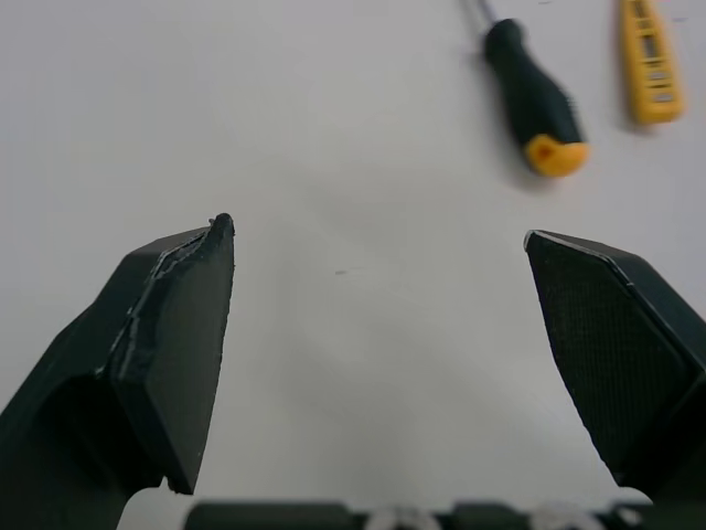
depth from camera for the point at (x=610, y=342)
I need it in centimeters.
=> From where the picture was taken, the point at (x=610, y=342) is about 6.8 cm away.
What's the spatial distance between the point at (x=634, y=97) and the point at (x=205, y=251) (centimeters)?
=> The straight-line distance between the point at (x=634, y=97) and the point at (x=205, y=251) is 24.1 cm.
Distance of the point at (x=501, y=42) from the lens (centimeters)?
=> In this image, the depth of the point at (x=501, y=42) is roughly 21.9 cm.
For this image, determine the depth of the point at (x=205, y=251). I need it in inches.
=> From where the picture was taken, the point at (x=205, y=251) is about 3.1 in away.
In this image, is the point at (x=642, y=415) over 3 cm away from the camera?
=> Yes.
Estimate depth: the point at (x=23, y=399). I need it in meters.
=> From the lens, the point at (x=23, y=399) is about 0.052 m away.
